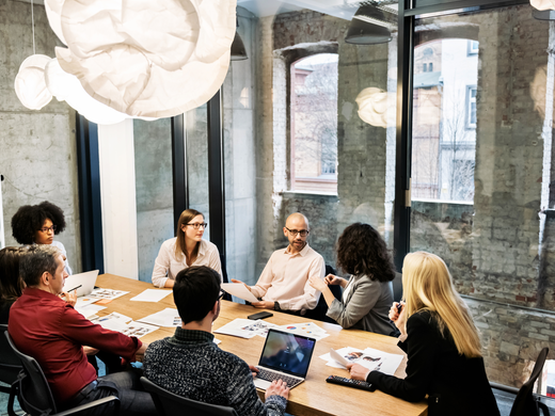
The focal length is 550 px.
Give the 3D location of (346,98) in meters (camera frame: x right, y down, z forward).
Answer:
(0.57, -0.91, 4.58)

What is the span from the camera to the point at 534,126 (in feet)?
12.5

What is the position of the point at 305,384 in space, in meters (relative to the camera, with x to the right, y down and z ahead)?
(0.13, 0.83, 2.57)

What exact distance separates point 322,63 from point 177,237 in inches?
76.1

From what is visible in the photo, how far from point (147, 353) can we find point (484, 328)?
281cm

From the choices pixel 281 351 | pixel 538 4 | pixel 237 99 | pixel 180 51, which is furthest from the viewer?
pixel 237 99

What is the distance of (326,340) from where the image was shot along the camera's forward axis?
3158mm

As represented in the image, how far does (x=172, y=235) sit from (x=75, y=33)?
5.01m

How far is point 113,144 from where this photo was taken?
654cm

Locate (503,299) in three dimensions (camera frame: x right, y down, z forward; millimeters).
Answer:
(1656, 670, 4071)

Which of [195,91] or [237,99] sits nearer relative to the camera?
[195,91]

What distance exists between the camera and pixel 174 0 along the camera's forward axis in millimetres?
1405

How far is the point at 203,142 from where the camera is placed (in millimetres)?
5748

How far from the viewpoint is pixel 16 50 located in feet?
19.7

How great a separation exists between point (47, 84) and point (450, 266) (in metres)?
3.10

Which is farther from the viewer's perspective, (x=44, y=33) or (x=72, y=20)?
(x=44, y=33)

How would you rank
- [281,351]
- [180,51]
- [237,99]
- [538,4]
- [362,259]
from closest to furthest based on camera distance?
[538,4], [180,51], [281,351], [362,259], [237,99]

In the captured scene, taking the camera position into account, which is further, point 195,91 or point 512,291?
point 512,291

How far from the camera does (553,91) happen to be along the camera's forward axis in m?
3.71

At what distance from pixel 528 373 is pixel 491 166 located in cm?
150

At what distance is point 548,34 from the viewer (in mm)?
3700

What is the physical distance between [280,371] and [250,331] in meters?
0.69

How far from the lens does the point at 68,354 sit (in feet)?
9.04
